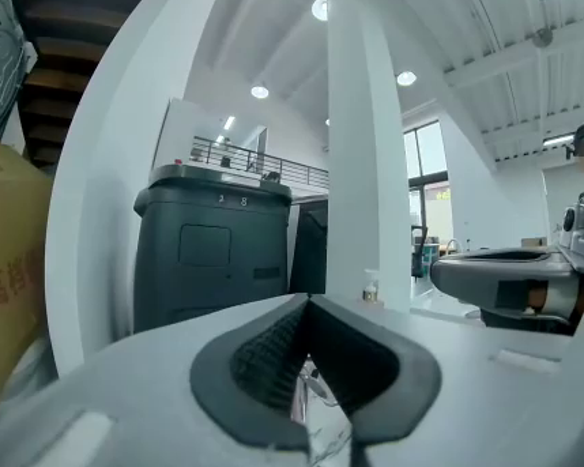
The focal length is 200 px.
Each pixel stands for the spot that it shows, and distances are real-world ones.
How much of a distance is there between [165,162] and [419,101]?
6.334 metres

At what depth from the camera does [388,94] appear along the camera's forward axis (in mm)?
652

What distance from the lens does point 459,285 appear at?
0.390 feet

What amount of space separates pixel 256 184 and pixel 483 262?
61.6 centimetres

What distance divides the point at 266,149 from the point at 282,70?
241.9cm

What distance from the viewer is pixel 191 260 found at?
0.594 meters

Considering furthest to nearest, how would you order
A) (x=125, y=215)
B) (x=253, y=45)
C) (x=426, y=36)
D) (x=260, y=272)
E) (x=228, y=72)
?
(x=228, y=72)
(x=253, y=45)
(x=426, y=36)
(x=125, y=215)
(x=260, y=272)

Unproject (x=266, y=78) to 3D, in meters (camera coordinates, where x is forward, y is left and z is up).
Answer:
(5.008, 0.833, 4.554)

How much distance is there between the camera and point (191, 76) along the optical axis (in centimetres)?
437.7

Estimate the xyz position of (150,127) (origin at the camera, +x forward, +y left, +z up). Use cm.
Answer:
(96.1, 83.4, 58.0)

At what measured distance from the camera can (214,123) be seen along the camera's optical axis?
16.771 ft

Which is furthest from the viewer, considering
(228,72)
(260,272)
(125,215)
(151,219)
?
(228,72)

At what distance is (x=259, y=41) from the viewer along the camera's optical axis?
3758mm

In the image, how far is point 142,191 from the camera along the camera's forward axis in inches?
24.60

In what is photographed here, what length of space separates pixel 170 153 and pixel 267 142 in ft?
16.857

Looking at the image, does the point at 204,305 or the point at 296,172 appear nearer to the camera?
the point at 204,305

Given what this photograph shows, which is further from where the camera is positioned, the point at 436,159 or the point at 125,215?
the point at 436,159

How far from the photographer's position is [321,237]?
3.258 ft

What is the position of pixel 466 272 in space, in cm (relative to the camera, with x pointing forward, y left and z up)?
(11.4, -11.6, -3.1)

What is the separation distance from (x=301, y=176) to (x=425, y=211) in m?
4.086

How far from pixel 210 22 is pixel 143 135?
4998 millimetres

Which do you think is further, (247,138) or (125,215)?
(247,138)

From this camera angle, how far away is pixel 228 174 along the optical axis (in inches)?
23.26
